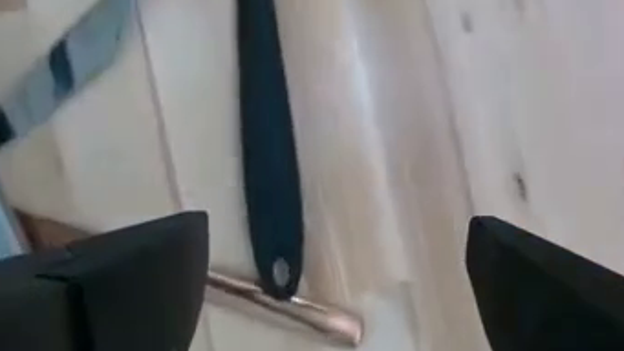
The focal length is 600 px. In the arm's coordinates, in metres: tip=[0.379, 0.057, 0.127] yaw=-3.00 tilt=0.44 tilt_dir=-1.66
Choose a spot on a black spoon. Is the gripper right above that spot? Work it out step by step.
Black spoon: pixel (277, 183)
Where the gripper would land: (274, 205)
Offset right in the image ≈ 0.000 m
Offset up in the image ≈ 0.009 m
Image right, in the arm's axes = (cos(yaw), sin(yaw)) = (cos(-3.00), sin(-3.00)) = (-0.990, -0.141)
Image up, in the arm's axes = (-sin(yaw), cos(yaw)) = (0.141, -0.990)
Move = offset right * image right + offset up * image up = 0.000 * (-0.990, -0.141) + 0.009 * (0.141, -0.990) = (0.001, -0.009) m
Goal = tip + move = (0.379, 0.057) + (0.001, -0.009) = (0.380, 0.048) m
Length of the move = sqrt(0.001^2 + (-0.009)^2) = 0.009 m
Lined up (within 0.02 m)? 0.009 < 0.02, so yes
